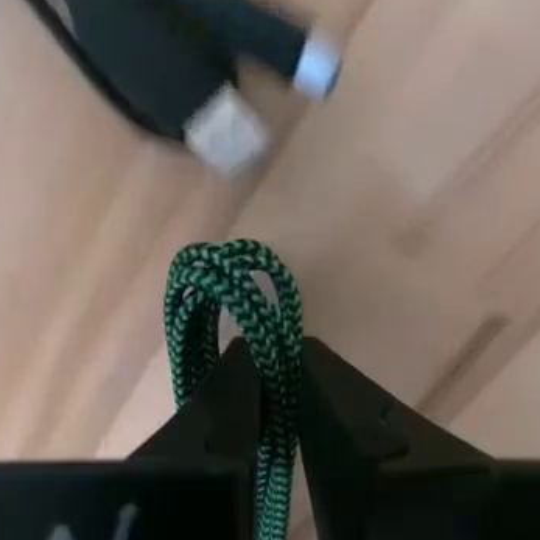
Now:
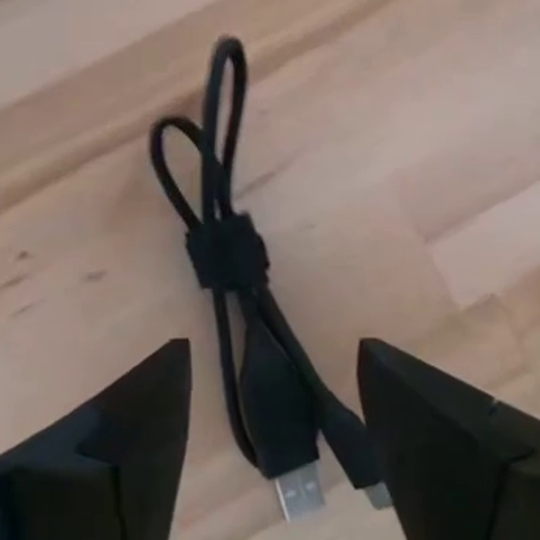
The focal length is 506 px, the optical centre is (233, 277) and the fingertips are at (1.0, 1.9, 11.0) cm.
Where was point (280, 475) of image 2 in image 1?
[189, 120]
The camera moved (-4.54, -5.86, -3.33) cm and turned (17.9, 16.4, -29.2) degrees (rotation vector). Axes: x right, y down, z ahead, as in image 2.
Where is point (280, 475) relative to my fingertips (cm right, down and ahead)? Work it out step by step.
Match in image 1: (189, 120)
Lens distortion: small
Corrected for the turn = (189, 120) rotated by (-17.9, -16.4, 29.2) degrees = (92, 236)
Shift in y = 236 - 475 = -239 px
Pixels from centre = 236 - 277 = -41 px
Depth = (focal length * move down - pixels from centre * move ahead) / shift = (506 * (-5.86) - (-41) * (-3.33)) / (-239) = (-2965.16 - 136.53) / (-239) = -3101.69 / (-239) = 13.0 cm
Right of the camera = (x - centre x) * depth / focal length = (280 - 233) * 13.0 / 506 = 1.2 cm
Down from the camera = (y - centre y) * depth / focal length = (475 - 277) * 13.0 / 506 = 5.1 cm
Offset = (right, down, depth) - fingertips = (1.2, 5.1, 13.0) - (1.0, 1.9, 11.0) = (0.2, 3.2, 2.0) cm
Would closing now pinch that exact spot? no
